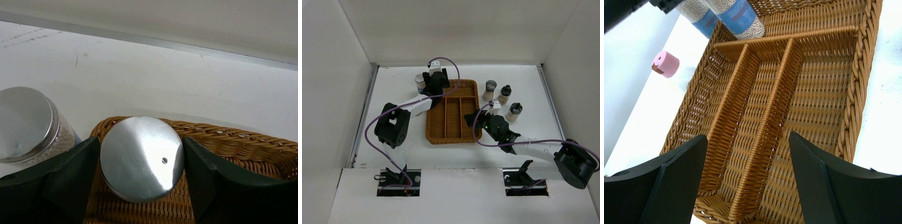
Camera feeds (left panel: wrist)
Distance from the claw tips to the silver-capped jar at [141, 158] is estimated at 26 millimeters.
